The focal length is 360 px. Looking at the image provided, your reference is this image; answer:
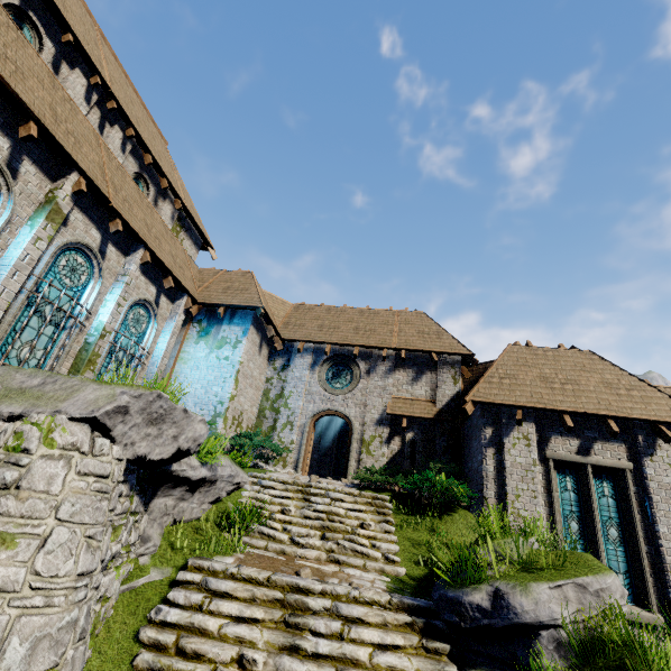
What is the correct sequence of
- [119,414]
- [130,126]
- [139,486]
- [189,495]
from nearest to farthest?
1. [119,414]
2. [139,486]
3. [189,495]
4. [130,126]

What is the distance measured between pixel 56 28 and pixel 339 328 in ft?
50.1

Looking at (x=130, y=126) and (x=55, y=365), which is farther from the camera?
(x=130, y=126)

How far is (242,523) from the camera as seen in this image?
29.9 ft

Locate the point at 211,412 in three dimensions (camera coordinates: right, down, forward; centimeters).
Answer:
(-469, 289, 1348)

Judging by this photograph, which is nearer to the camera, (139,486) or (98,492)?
(98,492)

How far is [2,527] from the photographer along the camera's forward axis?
12.5 ft

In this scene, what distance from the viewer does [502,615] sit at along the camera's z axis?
5.73 meters

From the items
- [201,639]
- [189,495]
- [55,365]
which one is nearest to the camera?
[201,639]

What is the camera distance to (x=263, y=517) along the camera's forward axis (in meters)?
9.51

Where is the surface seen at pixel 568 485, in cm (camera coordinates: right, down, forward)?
(706, 454, 1116)

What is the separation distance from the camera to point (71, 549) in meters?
4.11

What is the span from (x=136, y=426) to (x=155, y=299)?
9240mm

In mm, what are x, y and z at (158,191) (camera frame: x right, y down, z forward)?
(-8717, -7108, 17360)

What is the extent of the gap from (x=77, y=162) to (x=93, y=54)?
303 inches

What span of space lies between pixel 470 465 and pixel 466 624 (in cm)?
782

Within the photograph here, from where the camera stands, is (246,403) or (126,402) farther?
(246,403)

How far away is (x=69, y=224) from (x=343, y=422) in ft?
54.2

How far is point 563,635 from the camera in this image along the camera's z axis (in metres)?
5.53

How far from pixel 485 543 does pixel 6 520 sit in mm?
7585

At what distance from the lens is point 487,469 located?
37.6 feet

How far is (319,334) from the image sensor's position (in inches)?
690

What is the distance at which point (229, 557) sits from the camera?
7.58 metres
